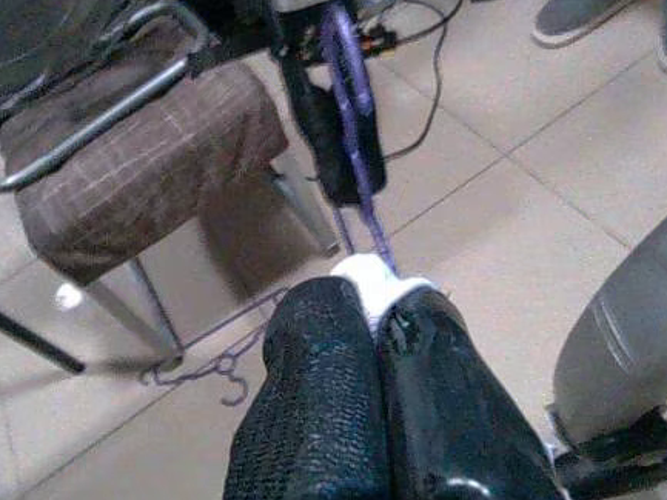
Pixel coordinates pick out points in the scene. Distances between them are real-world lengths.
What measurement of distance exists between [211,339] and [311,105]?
97.2cm

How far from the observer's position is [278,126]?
91.9cm

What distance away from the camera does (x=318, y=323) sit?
0.08 meters

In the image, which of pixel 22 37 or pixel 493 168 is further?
pixel 493 168

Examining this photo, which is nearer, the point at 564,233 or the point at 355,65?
the point at 355,65

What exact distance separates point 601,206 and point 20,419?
1.13 m

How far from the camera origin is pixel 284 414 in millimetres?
65

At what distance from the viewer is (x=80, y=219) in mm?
843

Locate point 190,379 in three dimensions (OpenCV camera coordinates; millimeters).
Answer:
(-257, 232, 1120)

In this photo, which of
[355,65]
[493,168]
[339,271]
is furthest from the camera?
[493,168]

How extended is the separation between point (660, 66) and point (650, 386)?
95.6 centimetres

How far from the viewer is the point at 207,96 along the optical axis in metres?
0.88

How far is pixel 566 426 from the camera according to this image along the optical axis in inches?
21.75

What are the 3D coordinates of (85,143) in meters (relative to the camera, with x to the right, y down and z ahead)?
(-0.363, -0.156, 0.909)

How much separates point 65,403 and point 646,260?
1.10m

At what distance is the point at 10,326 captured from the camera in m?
1.04

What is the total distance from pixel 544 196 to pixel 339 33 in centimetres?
96.8

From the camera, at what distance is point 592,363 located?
0.44 m

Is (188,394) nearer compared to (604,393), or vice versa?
(604,393)

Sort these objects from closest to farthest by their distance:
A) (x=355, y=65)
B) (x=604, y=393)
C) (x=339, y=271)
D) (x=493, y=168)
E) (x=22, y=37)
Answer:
(x=339, y=271), (x=355, y=65), (x=604, y=393), (x=22, y=37), (x=493, y=168)

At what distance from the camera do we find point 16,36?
871 mm

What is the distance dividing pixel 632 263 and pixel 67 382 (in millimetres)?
1105

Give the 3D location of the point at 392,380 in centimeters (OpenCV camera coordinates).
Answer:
(0.7, 1.5, 7.0)
